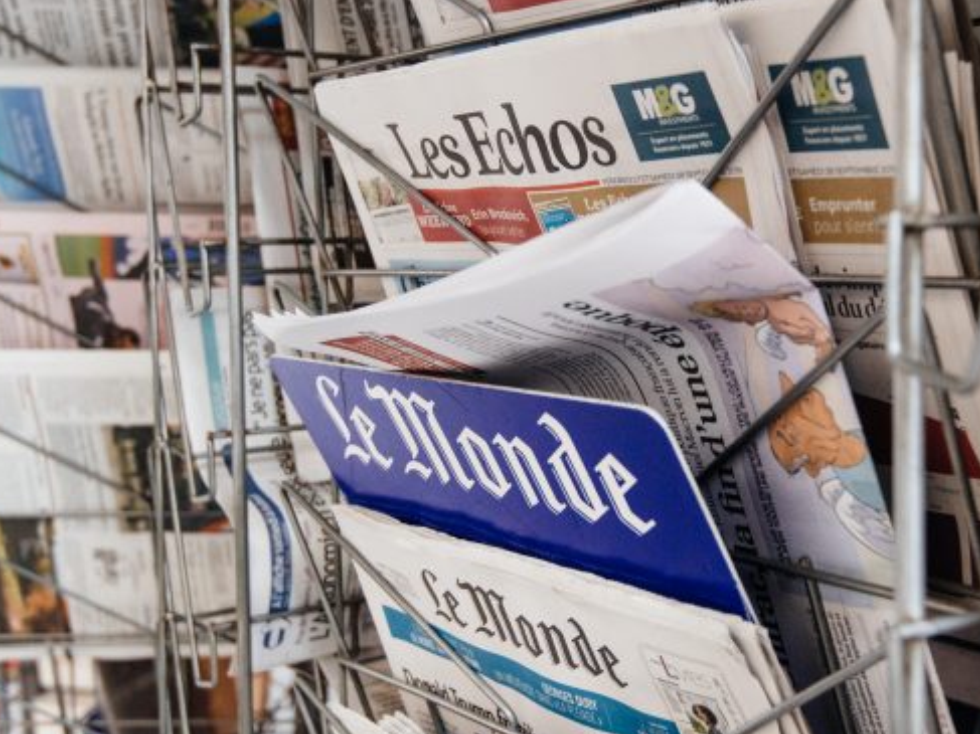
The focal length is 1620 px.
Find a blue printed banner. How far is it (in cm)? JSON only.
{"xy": [520, 475], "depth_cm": 80.1}
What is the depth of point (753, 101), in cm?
73.3
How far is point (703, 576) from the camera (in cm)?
73.3
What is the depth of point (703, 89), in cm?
75.1
